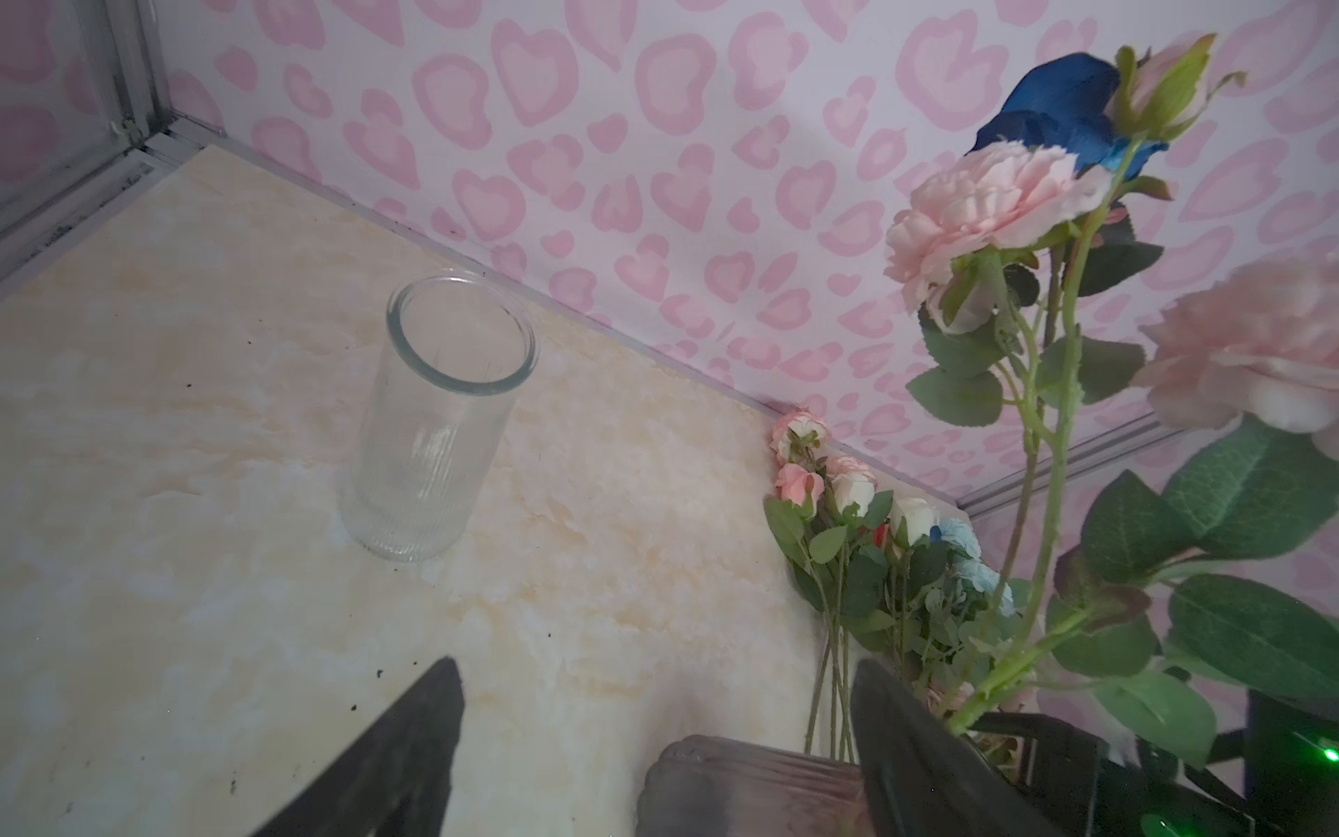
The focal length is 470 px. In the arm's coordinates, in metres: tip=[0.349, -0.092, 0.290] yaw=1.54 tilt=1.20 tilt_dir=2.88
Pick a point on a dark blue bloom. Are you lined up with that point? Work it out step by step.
Dark blue bloom: pixel (1053, 109)
Going straight down, the gripper lands at: (405, 776)
Gap right in the image ≈ 0.131 m
Gap up in the image ≈ 0.197 m
Image right, in the arm's axes = (cos(yaw), sin(yaw)) = (cos(1.54), sin(1.54)) = (0.031, 1.000)
Image up, in the arm's axes = (-sin(yaw), cos(yaw)) = (-1.000, 0.031)
Move = gap right × image right + gap up × image up = 0.131 × (0.031, 1.000) + 0.197 × (-1.000, 0.031) = (-0.193, 0.137) m
New position = tip + move = (0.349, -0.092) + (-0.193, 0.137) = (0.156, 0.045) m
Distance to move = √((-0.193)² + 0.137²) = 0.237 m
Lined up (within 0.02 m)? 0.237 ≥ 0.02, so no
